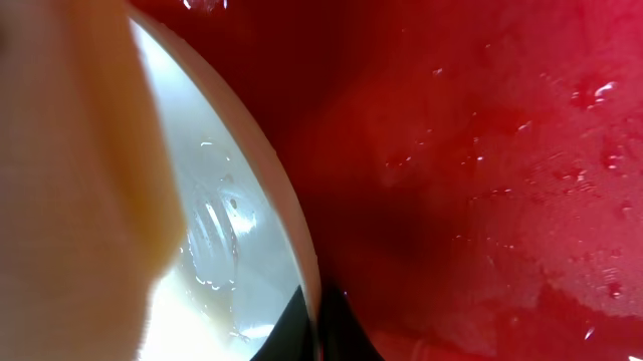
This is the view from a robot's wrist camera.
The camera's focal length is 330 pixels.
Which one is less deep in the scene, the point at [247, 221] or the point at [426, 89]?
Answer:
the point at [426, 89]
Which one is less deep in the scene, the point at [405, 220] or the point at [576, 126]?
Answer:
the point at [576, 126]
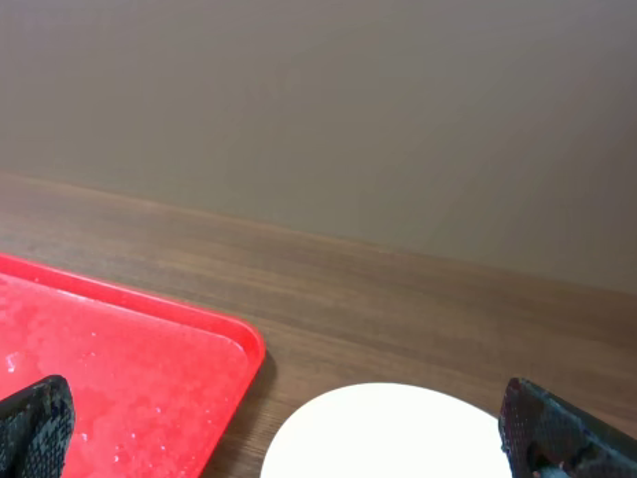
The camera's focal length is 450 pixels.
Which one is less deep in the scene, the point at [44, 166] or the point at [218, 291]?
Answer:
the point at [218, 291]
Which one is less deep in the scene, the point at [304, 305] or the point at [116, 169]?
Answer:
the point at [304, 305]
